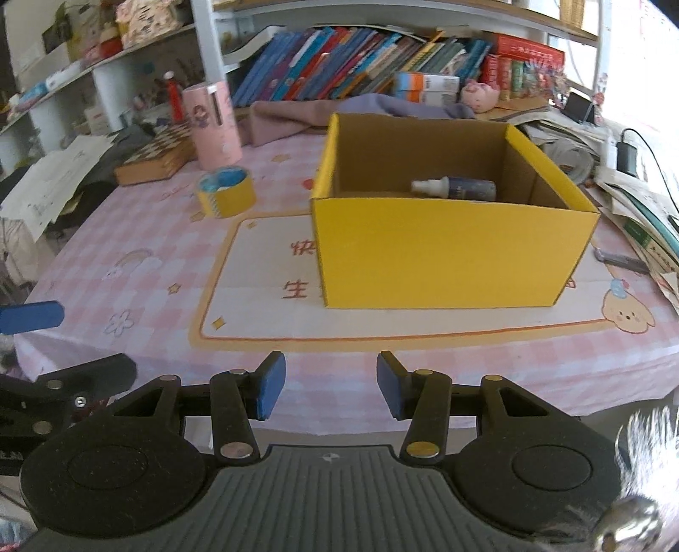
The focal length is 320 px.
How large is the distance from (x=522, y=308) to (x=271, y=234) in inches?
11.84

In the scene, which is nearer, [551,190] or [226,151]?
[551,190]

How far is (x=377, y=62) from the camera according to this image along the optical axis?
61.8cm

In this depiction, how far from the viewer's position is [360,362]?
0.845ft

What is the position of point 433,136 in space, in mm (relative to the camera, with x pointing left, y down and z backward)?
(-136, -189, -365)

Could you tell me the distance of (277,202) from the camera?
438 mm

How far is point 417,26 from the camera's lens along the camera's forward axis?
654 millimetres

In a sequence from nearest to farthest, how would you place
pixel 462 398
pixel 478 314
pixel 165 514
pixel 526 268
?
pixel 165 514
pixel 462 398
pixel 526 268
pixel 478 314

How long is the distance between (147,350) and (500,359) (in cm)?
33.4

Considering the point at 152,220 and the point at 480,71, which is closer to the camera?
the point at 152,220

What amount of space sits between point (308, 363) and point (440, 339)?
11.7cm

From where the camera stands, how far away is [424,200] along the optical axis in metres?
0.203

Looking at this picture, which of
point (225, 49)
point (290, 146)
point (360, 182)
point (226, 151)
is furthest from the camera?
point (225, 49)

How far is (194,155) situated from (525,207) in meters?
0.634

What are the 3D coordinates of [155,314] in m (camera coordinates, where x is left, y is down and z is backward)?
(0.190, 0.035, -0.308)

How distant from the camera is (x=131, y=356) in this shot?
27.3cm

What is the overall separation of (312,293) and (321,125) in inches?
18.39

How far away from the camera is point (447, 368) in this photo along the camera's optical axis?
9.67 inches

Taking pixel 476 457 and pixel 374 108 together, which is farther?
pixel 374 108

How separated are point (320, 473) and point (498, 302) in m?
0.278

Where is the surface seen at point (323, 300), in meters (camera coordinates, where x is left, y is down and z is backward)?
(0.006, 0.017, -0.306)

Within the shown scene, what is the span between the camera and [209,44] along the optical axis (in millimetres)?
523

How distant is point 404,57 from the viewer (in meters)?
0.602
